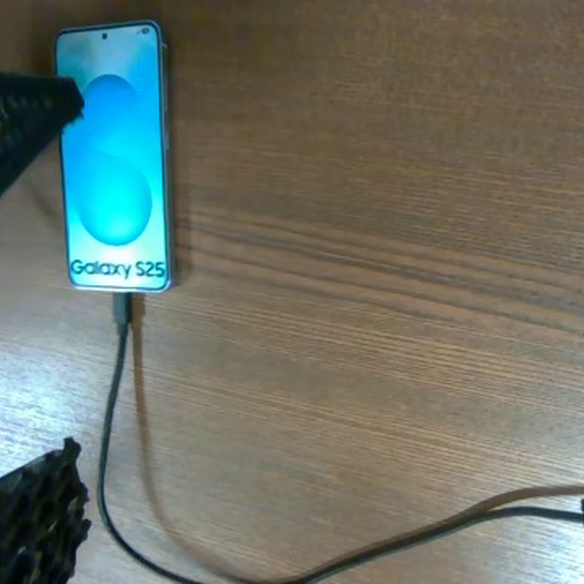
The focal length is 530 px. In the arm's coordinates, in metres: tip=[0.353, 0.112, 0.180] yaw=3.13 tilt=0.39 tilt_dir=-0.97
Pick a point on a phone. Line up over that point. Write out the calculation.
Phone: pixel (111, 54)
Where the gripper would land: (424, 318)
Offset right in the image ≈ -0.177 m
Offset up in the image ≈ 0.144 m
Image right, in the arm's axes = (cos(yaw), sin(yaw)) = (cos(3.13), sin(3.13)) = (-1.000, 0.012)
Image up, in the arm's axes = (-sin(yaw), cos(yaw)) = (-0.012, -1.000)
Move = offset right × image right + offset up × image up = -0.177 × (-1.000, 0.012) + 0.144 × (-0.012, -1.000) = (0.175, -0.146) m
Target = tip + move = (0.353, 0.112) + (0.175, -0.146) = (0.528, -0.034) m
Distance to move = √(0.175² + (-0.146)²) = 0.228 m
Lined up before moving (within 0.02 m)? 0.228 ≥ 0.02, so no
